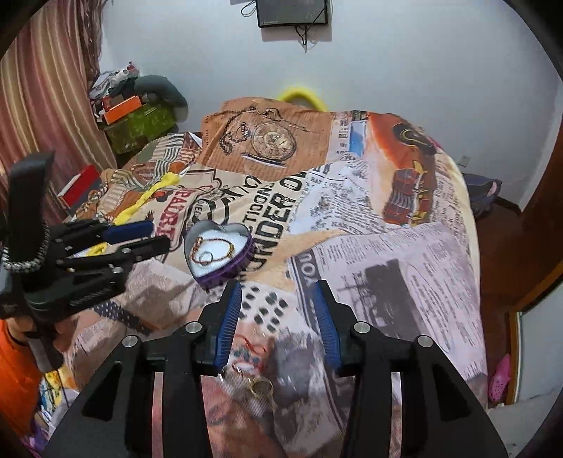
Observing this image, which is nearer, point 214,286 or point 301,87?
point 214,286

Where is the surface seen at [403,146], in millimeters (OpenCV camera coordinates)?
(363, -244, 499)

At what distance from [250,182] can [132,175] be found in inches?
27.62

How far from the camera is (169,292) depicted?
278 mm

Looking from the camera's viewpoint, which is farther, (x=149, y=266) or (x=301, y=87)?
(x=301, y=87)

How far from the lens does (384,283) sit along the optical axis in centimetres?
23.6

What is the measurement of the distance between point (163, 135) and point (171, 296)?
5.377ft

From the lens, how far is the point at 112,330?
227mm

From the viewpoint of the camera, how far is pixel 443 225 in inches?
12.56

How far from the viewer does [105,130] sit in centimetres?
117.2

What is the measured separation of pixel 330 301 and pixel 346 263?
0.163 m

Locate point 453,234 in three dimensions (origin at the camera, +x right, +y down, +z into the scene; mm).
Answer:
(324, 2, 296)

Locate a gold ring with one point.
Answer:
(262, 388)

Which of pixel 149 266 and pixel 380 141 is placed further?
pixel 380 141

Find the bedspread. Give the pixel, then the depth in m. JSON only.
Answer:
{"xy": [387, 247], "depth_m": 0.270}

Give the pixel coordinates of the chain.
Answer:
(215, 252)

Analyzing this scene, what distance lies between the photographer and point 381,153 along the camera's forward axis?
0.524m

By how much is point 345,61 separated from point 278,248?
4.081 feet

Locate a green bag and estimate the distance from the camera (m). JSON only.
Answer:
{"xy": [141, 123], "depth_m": 1.199}

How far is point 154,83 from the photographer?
42.76 inches

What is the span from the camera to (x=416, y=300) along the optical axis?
21.8 cm
